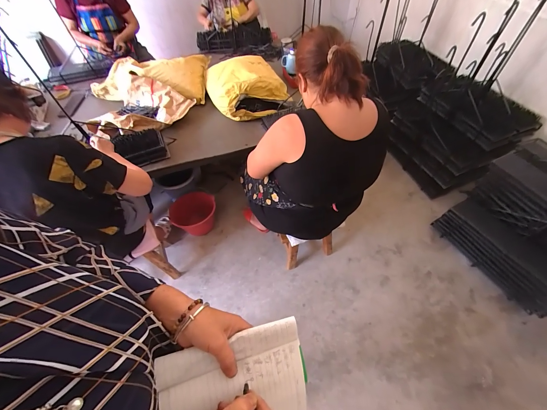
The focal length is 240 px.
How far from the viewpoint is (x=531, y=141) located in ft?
4.551

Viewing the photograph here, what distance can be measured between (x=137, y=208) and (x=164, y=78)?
0.894 metres

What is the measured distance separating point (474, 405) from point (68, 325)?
1566 millimetres

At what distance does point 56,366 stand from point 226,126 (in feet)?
4.647

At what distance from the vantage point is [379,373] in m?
1.142

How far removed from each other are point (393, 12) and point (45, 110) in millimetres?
2495

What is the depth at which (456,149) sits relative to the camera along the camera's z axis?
1496 mm

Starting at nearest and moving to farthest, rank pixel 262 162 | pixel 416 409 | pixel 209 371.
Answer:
pixel 209 371 < pixel 262 162 < pixel 416 409

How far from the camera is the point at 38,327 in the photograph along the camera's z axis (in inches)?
7.69

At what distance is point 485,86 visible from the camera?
150.3 cm

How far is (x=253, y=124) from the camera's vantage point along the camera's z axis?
1.402m

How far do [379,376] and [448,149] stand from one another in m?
1.378

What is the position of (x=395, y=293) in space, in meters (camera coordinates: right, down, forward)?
(0.693, 0.501, 1.339)

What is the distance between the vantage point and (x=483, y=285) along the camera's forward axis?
138.2cm

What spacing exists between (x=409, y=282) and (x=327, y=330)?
1.881ft

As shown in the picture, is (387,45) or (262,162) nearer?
(262,162)

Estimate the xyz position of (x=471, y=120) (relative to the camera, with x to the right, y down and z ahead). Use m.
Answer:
(1.159, -0.496, 1.382)

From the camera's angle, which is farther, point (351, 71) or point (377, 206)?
point (377, 206)

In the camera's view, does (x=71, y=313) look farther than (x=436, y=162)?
No

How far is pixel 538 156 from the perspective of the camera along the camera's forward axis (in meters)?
1.362

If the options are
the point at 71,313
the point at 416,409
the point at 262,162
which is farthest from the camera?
the point at 416,409

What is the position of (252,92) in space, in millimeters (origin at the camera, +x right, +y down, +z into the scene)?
(-120, -636, 1334)

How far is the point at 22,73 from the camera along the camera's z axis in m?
1.773
